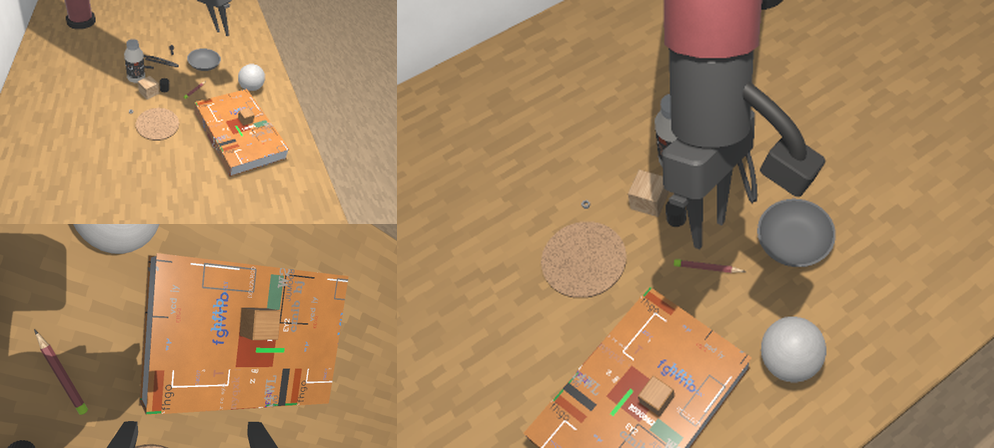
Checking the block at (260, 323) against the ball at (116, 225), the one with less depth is the ball.
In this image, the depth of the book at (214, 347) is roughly 29.0 cm.
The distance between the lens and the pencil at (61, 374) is 27.1 cm.
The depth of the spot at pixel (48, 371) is 27.5 cm.
